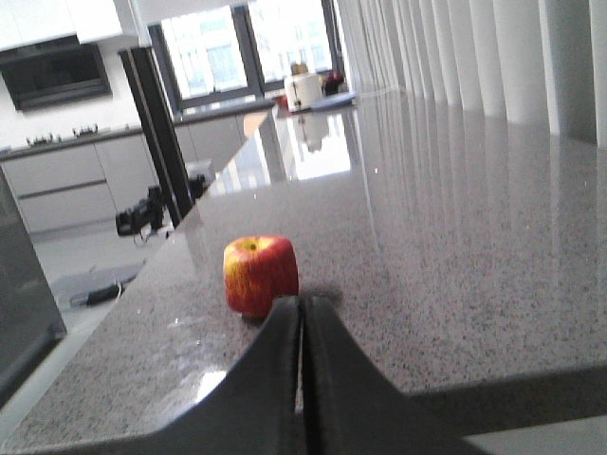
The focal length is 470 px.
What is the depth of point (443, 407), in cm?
29.3
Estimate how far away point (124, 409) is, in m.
0.326
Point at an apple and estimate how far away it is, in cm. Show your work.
Location: (260, 265)
Edge pixels: (225, 280), (297, 272)
Size in the image = √((297 − 225)² + (280 − 272)²) = 72 px
Physical size ≈ 6.1 cm
Depth = focal length × physical size ÷ size in the image = 470 × 6.1 ÷ 72 = 39.8 cm
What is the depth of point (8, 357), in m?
2.059
